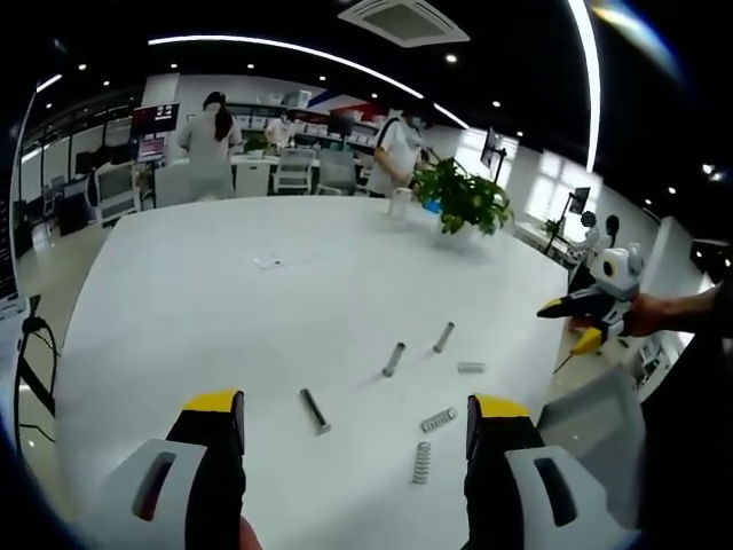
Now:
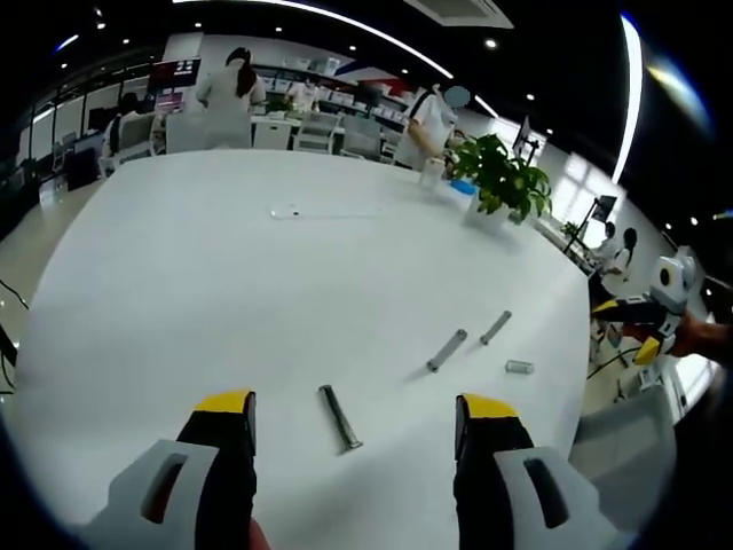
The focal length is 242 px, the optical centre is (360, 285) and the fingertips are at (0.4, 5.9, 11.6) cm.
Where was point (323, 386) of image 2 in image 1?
[303, 389]
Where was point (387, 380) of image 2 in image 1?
[352, 383]
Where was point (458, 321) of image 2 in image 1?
[414, 335]
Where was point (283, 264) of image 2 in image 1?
[270, 305]
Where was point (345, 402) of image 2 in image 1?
[319, 399]
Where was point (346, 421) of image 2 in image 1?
[320, 411]
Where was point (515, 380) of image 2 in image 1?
[469, 379]
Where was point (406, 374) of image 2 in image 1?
[368, 376]
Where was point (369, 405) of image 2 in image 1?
[340, 400]
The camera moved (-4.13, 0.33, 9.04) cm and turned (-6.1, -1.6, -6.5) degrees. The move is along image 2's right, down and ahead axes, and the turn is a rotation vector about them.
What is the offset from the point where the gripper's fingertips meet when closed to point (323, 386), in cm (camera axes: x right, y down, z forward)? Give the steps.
Same point in image 1: (303, 389)
Lens distortion: too large to triangulate
Depth ≈ 18.5 cm
Right of the camera ≈ -3.0 cm
Down from the camera ≈ 8.3 cm
From the fingertips = (right, down, depth) - fingertips = (-3.0, 8.3, 18.5) - (0.4, 5.9, 11.6) = (-3.4, 2.4, 6.9) cm
Between the fingers? no
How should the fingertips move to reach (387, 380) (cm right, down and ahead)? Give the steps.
Same point in image 1: (352, 383)
Lens distortion: too large to triangulate
Depth ≈ 21.6 cm
Right of the camera ≈ 2.6 cm
Down from the camera ≈ 9.1 cm
From the fingertips = (right, down, depth) - fingertips = (2.6, 9.1, 21.6) - (0.4, 5.9, 11.6) = (2.2, 3.2, 10.0) cm
Between the fingers? no
